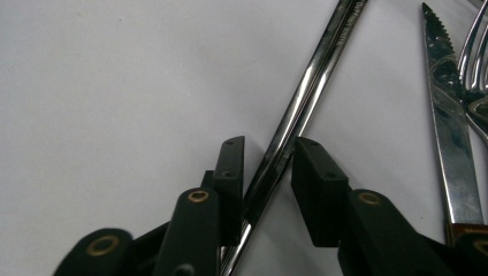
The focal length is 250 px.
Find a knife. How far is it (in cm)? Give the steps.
Pixel: (465, 215)
Edge pixels: (434, 124), (466, 120)
Apparent size = √((466 - 434)² + (124 - 120)²) = 32 px
Real size ≈ 1.4 cm
Distance = focal length · real size / apparent size = 250 · 1.4 / 32 = 10.9 cm
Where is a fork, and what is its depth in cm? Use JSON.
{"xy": [473, 99], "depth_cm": 11.4}
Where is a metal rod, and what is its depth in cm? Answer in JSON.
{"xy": [329, 48], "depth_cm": 12.4}
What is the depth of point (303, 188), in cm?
8.1
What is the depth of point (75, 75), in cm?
12.1
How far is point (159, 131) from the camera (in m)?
0.114
